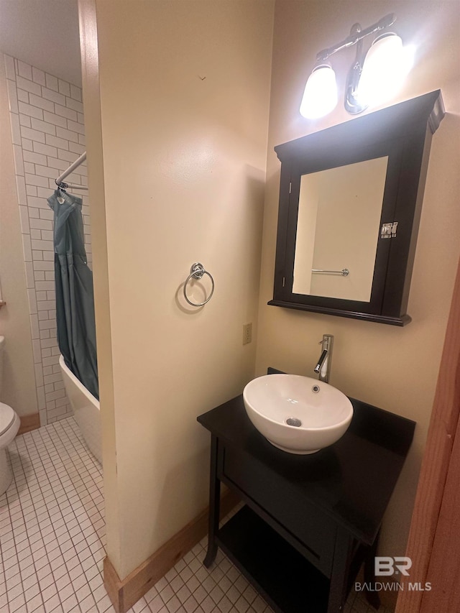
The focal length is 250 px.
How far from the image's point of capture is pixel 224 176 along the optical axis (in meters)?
1.11

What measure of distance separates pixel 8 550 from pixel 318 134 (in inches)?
92.8

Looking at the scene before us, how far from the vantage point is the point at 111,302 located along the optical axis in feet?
2.77

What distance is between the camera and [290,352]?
4.26ft

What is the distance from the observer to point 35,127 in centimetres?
180

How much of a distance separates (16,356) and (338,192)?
7.94 feet

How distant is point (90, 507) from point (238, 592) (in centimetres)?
93

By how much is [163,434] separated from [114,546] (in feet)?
1.56

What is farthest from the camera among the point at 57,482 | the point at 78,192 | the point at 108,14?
the point at 78,192

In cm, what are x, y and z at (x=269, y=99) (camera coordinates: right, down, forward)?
(20, -104, 125)

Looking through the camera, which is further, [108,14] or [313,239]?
[313,239]

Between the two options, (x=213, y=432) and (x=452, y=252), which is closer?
(x=452, y=252)

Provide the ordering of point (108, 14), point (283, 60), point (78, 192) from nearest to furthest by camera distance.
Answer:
1. point (108, 14)
2. point (283, 60)
3. point (78, 192)

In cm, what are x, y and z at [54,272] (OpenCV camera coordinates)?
(-139, -27, 198)

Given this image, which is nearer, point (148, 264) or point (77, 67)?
point (148, 264)

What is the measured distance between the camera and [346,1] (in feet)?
3.20

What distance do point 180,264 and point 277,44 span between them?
1.19 m

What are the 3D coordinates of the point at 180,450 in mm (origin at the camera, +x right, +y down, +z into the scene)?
(-229, 659, 1147)

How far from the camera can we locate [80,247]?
71.5 inches

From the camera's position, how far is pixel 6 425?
145 cm

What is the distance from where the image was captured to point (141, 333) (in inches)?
36.6

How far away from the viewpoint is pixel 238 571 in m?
1.21

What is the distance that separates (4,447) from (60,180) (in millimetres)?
1632
